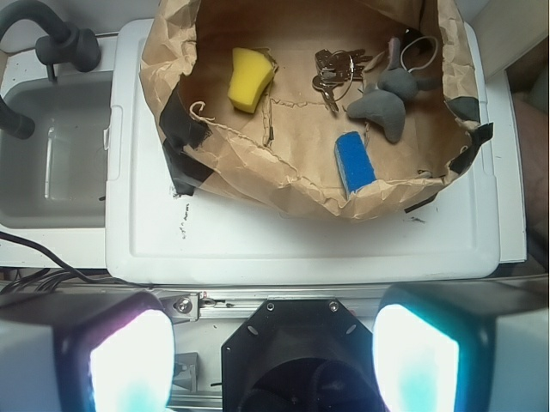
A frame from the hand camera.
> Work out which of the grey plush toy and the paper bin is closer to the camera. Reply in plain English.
Closer: the paper bin
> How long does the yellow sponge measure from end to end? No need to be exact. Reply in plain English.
Looks like 6 cm.
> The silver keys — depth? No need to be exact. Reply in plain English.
The depth is 30 cm.
